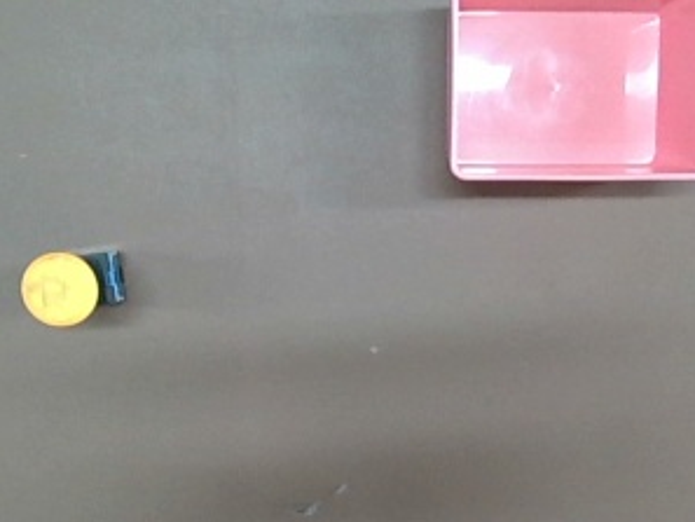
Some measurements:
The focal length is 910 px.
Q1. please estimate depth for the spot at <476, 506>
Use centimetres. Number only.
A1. 57.1

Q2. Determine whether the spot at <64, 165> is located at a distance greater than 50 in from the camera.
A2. no

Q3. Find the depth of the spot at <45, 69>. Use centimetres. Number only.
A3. 54.4

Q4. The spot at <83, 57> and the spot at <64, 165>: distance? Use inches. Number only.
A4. 2.5

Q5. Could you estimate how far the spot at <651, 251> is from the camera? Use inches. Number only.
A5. 22.2

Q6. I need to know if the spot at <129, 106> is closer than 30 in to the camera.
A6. yes

